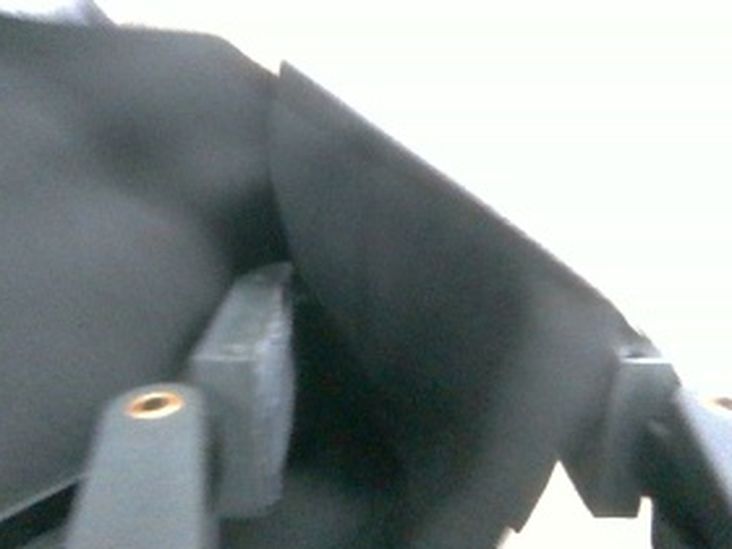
Of the point at <254, 388> and the point at <555, 14>, which has the smaller depth? -> the point at <254, 388>
Give me the direct distance from the point at <503, 482> to the point at <537, 61>. -> 28.5 centimeters
Depth reading at the point at <328, 362>? -> 12.0 centimeters
